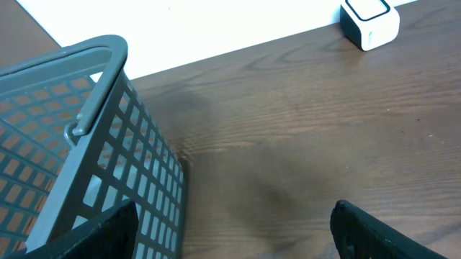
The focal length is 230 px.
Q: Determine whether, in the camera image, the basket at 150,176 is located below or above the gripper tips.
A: above
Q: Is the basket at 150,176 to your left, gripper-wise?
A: yes
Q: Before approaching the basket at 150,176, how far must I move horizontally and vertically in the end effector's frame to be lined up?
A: left 10.6 centimeters and down 11.6 centimeters
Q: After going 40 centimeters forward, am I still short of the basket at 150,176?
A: no
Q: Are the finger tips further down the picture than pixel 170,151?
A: yes
